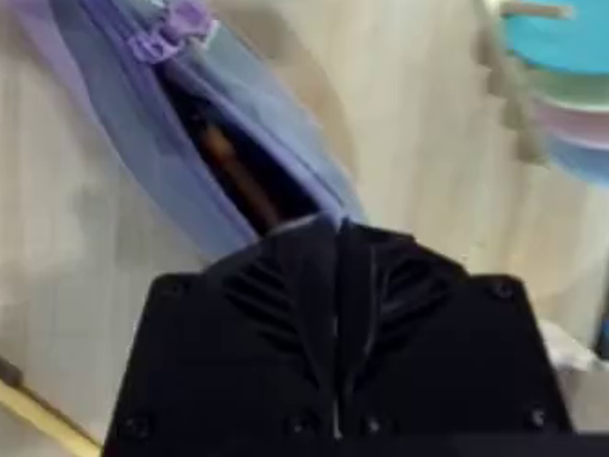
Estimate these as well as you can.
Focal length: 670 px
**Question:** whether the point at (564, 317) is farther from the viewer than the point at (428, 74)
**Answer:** yes

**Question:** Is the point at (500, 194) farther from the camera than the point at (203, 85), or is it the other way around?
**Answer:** the point at (500, 194)

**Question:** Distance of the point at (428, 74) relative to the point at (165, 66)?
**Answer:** 0.19 m

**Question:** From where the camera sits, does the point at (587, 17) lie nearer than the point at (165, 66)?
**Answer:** no

